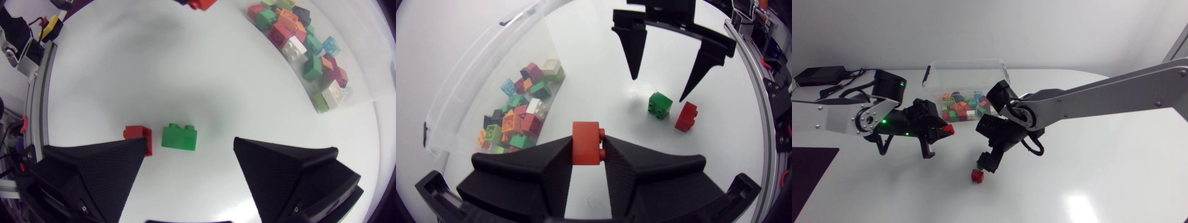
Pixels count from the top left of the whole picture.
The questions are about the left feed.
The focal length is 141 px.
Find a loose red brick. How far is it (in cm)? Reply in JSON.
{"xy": [137, 132], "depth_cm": 12.8}
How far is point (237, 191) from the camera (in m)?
0.135
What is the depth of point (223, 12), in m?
0.220
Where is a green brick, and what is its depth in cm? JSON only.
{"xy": [179, 136], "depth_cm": 12.6}
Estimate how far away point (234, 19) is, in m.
0.213
